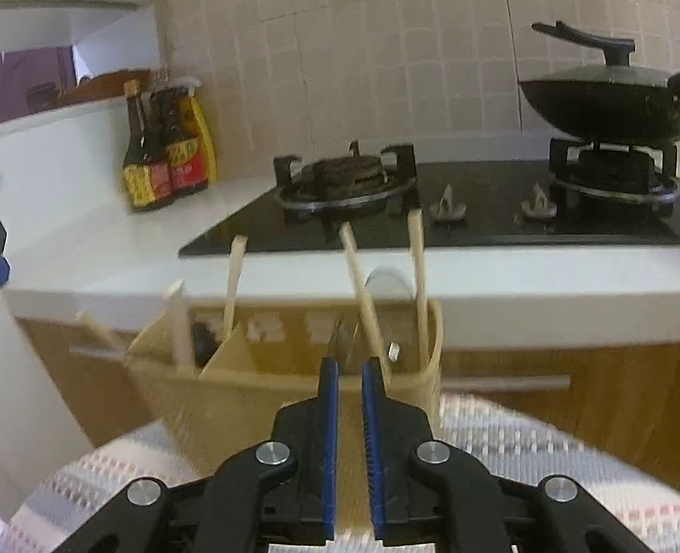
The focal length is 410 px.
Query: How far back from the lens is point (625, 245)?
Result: 32.8 cm
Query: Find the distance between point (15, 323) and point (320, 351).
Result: 59.2 cm
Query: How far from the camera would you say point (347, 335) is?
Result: 25.1 cm
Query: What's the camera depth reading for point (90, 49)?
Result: 87.1 cm
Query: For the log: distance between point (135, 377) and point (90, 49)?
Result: 111.3 cm
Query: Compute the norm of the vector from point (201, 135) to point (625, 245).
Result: 85.5 cm
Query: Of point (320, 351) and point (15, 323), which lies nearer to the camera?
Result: point (320, 351)
